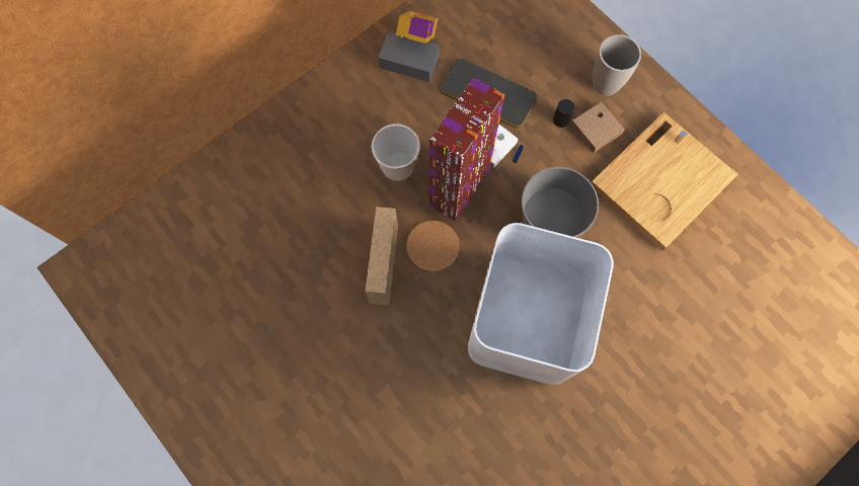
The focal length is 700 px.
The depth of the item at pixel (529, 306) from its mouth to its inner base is 16.7 cm.
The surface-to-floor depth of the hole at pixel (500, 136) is 1.0 cm.
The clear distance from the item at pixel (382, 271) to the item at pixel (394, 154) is 6.8 cm.
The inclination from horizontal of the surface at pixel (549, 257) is 90 deg.
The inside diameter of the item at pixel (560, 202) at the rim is 11.5 cm.
